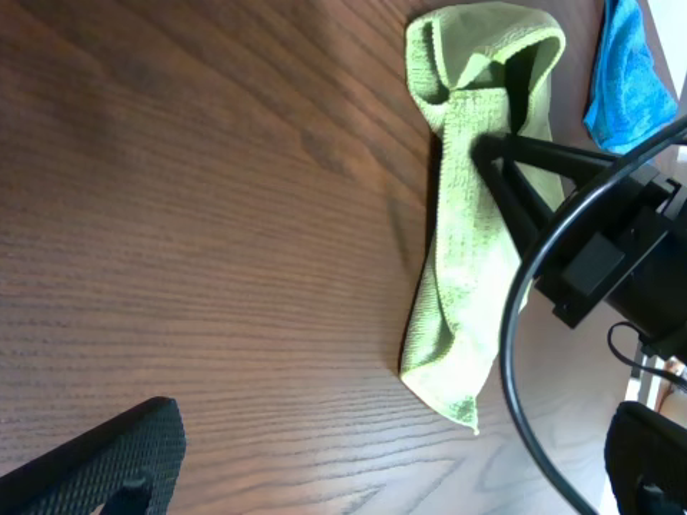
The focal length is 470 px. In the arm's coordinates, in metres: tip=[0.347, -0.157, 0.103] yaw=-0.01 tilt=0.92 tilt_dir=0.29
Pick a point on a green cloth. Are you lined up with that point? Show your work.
Green cloth: at (483, 47)
Spot straight below the gripper: (136, 306)
Gap right in the image ≈ 0.158 m
Gap up in the image ≈ 0.108 m
Image right, in the arm's axes = (cos(yaw), sin(yaw)) = (cos(-0.01), sin(-0.01)) = (1.000, -0.010)
Image up, in the arm's axes = (-sin(yaw), cos(yaw)) = (0.010, 1.000)
Move = gap right · image right + gap up · image up = 0.158 · (1.000, -0.010) + 0.108 · (0.010, 1.000) = (0.159, 0.106) m
New position = tip + move = (0.347, -0.157) + (0.159, 0.106) = (0.506, -0.051) m
Distance to move = √(0.159² + 0.106²) = 0.191 m
Lined up (within 0.02 m)? 0.191 ≥ 0.02, so no
